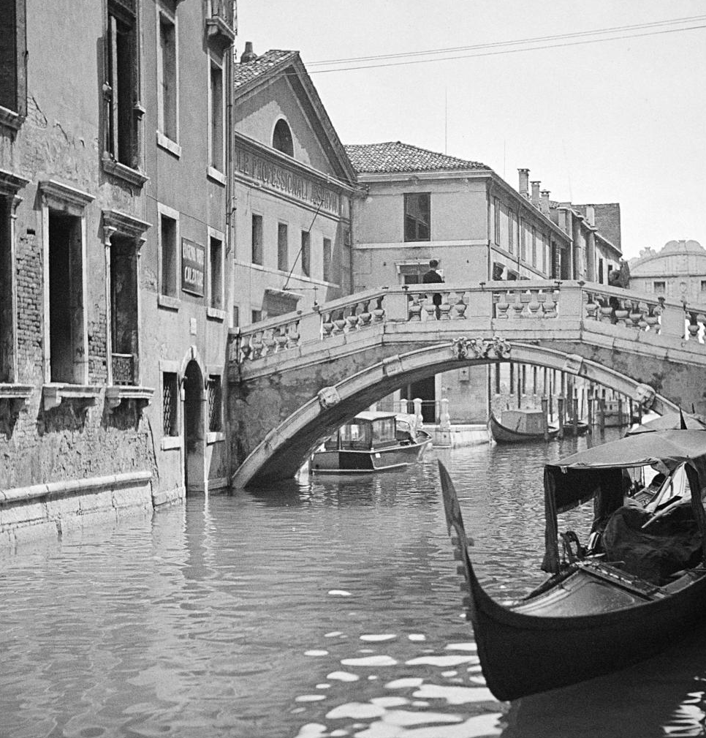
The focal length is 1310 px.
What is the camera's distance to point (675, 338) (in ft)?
55.6

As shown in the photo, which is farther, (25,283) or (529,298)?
(529,298)

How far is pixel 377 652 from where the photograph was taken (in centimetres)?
805

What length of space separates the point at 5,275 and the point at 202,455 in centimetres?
612

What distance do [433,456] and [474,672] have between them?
2297cm

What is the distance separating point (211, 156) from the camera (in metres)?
19.1

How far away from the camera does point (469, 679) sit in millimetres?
7310

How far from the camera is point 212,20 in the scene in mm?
18664

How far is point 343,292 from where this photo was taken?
33.3m

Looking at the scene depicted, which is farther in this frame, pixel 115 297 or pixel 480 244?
pixel 480 244

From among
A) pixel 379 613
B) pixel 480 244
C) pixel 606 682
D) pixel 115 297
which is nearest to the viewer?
pixel 606 682

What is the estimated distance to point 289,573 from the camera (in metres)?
11.4

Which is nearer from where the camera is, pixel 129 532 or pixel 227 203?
pixel 129 532

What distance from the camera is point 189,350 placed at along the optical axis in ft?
58.3

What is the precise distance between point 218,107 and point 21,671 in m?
13.1

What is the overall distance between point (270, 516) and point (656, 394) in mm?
5239

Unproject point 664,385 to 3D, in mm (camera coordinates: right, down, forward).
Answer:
(4067, 209, 16938)

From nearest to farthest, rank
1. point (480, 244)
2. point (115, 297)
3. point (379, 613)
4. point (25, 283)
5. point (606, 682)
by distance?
point (606, 682) < point (379, 613) < point (25, 283) < point (115, 297) < point (480, 244)

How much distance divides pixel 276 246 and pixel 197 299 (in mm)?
10168

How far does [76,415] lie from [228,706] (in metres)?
8.05

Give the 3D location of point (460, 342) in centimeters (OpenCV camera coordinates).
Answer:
(152, -37, 1851)

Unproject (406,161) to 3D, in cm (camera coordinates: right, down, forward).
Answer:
(152, -583, 3697)

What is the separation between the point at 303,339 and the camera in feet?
62.7
